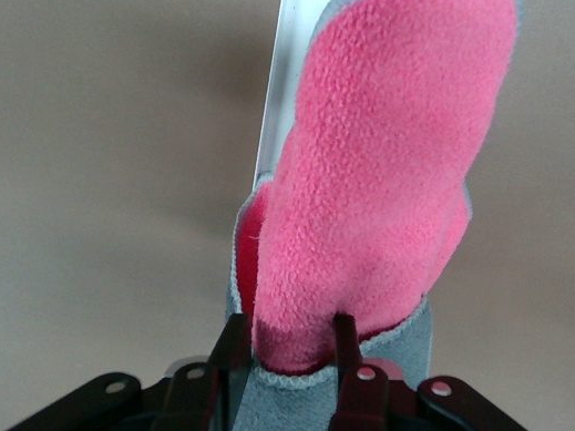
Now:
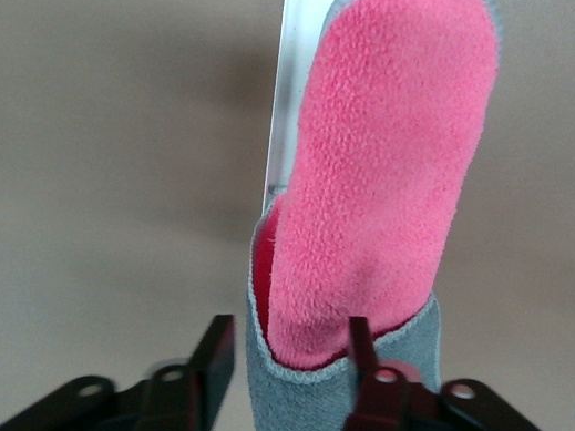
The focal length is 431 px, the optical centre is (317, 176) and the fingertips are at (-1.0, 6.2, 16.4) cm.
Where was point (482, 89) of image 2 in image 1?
[498, 85]
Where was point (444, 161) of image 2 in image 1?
[462, 160]
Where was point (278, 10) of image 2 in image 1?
out of view
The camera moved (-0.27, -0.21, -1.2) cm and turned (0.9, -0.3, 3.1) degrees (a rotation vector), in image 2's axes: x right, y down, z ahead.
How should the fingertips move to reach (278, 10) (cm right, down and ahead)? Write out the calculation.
In image 1: out of view, so can't triangulate
Depth by eye ≈ 23.9 cm
Right of the camera = (x − centre x) × depth ÷ focal length = (278 − 317) × 23.9 ÷ 431 = -2.2 cm
Down from the camera = (y − centre y) × depth ÷ focal length = (10 − 176) × 23.9 ÷ 431 = -9.2 cm
From the fingertips = (right, down, depth) − fingertips = (-2.2, -9.2, 23.9) − (-1.0, 6.2, 16.4) = (-1.2, -15.4, 7.5) cm
Between the fingers? no
